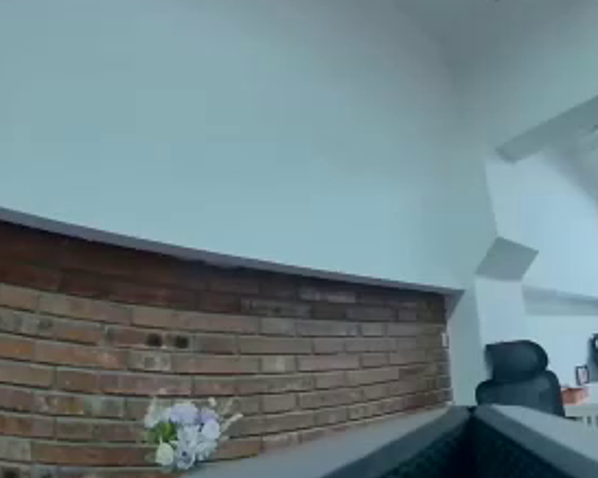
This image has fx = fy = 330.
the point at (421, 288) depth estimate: 124 centimetres
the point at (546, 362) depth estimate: 105 centimetres
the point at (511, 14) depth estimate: 137 centimetres
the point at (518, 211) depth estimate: 130 centimetres
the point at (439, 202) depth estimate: 138 centimetres
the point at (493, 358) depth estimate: 103 centimetres
